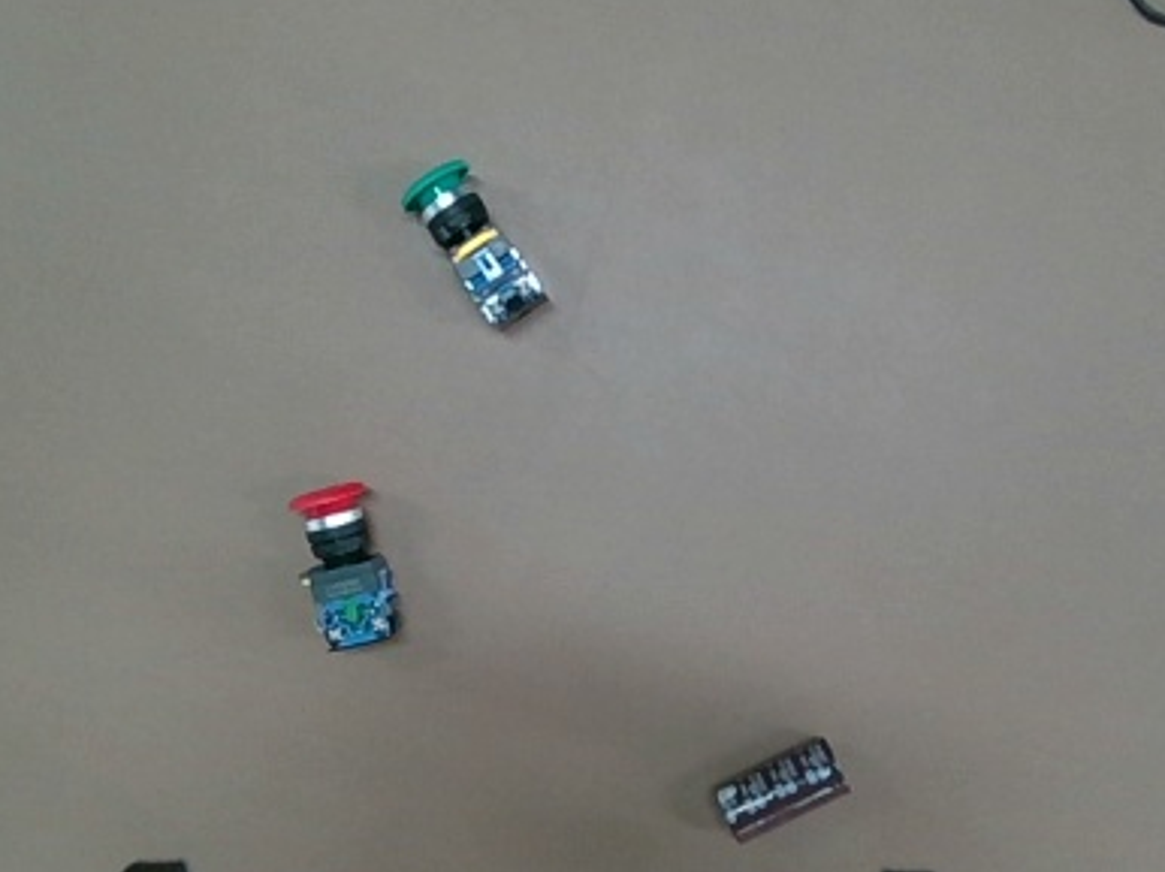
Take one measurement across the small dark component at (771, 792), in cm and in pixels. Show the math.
True size: about 6.2 cm
Opposite edges: (721, 817), (835, 762)
Size in the image = sqrt((835 - 721)^2 + (817 - 762)^2) = 127 px
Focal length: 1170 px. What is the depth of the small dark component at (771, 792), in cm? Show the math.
Depth = focal length * true size / size in the image = 1170 * 6.2 / 127 = 57.1 cm
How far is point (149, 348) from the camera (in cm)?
59.2
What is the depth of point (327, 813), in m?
0.60
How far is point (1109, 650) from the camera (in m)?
0.59
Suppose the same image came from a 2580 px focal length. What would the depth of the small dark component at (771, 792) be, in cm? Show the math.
Depth = focal length * true size / size in the image = 2580 * 6.2 / 127 = 126.0 cm
